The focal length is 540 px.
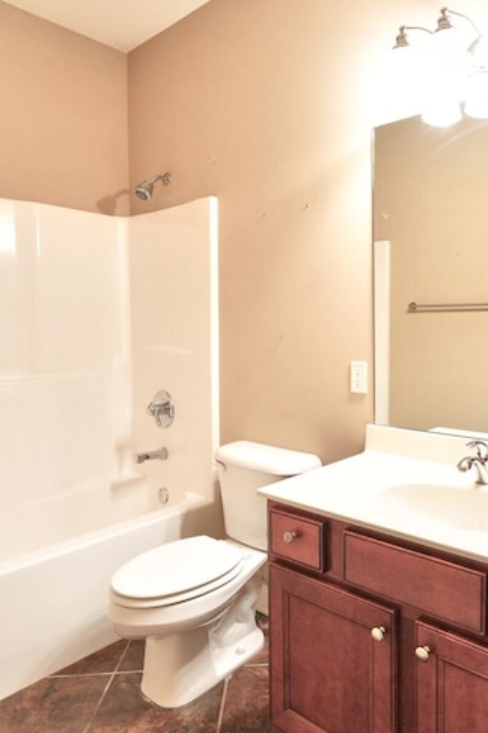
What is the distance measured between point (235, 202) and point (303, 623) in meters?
1.68

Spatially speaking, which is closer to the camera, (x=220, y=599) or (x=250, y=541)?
(x=220, y=599)

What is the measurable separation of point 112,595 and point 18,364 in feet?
4.04

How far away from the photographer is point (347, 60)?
187 cm

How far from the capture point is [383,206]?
1788 millimetres

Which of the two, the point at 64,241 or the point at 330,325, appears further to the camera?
the point at 64,241

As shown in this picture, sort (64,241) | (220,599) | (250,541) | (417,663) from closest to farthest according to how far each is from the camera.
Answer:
(417,663), (220,599), (250,541), (64,241)

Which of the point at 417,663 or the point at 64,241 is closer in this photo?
the point at 417,663

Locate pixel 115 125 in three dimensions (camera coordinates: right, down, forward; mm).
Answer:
(-653, -1296, 2954)

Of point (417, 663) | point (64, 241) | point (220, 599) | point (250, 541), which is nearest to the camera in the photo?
point (417, 663)

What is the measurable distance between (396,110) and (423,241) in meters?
0.47

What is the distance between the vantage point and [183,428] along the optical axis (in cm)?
266

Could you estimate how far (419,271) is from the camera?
1708 millimetres

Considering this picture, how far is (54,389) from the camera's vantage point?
2721 millimetres

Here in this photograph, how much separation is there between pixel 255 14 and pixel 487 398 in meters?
1.85

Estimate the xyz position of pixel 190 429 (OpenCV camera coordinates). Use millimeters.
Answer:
(-221, 286, 2613)

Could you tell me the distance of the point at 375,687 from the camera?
4.09 feet

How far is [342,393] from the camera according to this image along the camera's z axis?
1.99 m

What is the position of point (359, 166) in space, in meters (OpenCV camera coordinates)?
(0.43, -0.73, 1.86)

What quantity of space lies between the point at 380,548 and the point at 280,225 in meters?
1.39

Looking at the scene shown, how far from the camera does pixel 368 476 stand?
1.58 metres

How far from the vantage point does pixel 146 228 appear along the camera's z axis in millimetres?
2802

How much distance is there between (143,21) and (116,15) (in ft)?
0.40
